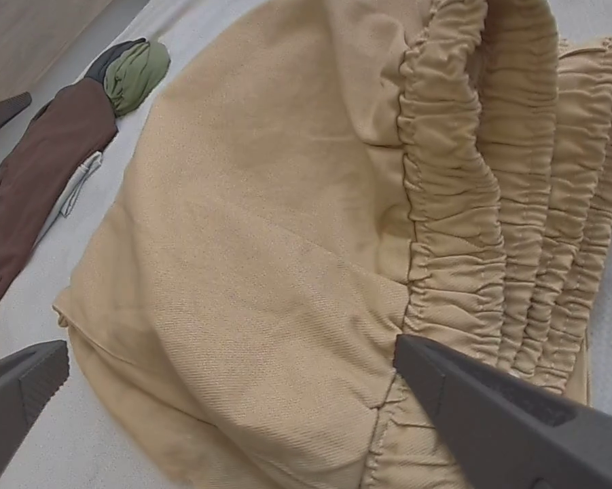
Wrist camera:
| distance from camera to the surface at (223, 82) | 17.3 cm. |
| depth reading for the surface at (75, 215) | 32.5 cm. |
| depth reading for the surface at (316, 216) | 14.1 cm. |
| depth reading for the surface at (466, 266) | 11.2 cm. |
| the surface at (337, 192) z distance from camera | 14.3 cm. |
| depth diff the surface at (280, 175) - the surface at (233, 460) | 3.2 cm. |
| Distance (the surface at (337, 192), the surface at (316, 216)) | 1.3 cm. |
